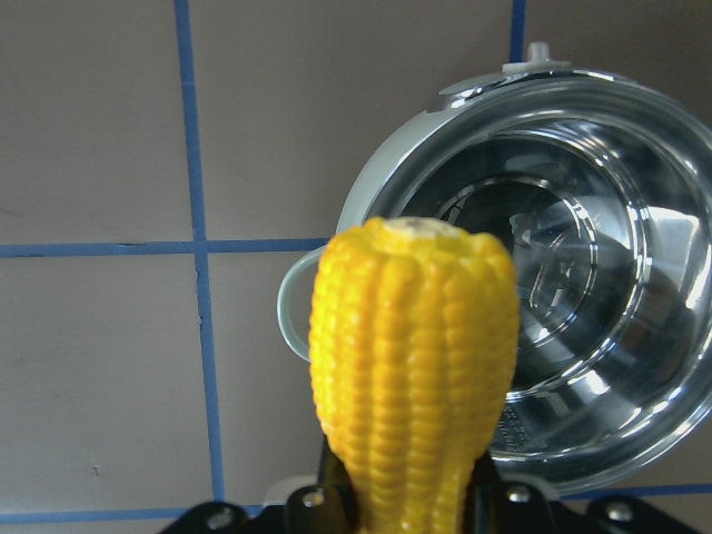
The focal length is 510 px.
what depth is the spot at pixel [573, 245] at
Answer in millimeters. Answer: That's 374 mm.
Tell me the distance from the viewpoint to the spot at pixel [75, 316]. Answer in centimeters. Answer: Depth: 40.8 cm.
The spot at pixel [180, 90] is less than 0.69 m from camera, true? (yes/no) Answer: Yes.
